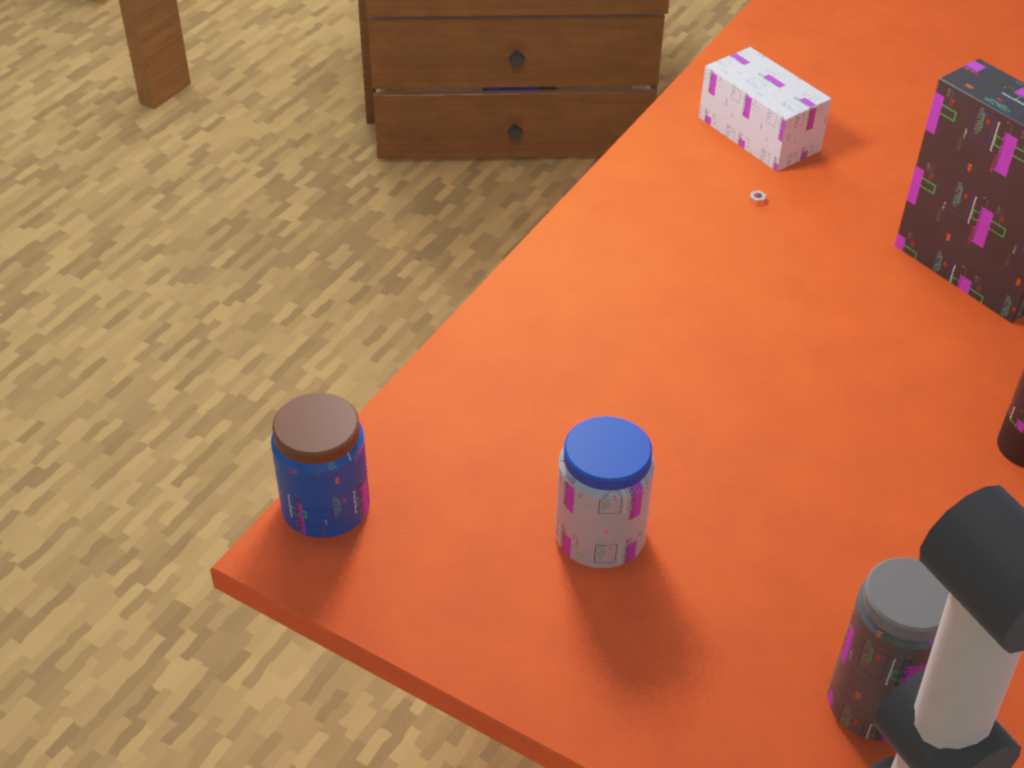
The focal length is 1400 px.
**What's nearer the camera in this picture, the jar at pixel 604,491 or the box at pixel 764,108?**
the jar

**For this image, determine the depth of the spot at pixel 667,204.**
158 cm

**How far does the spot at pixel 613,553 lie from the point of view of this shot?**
119 cm

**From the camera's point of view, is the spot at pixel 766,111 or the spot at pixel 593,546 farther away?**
the spot at pixel 766,111

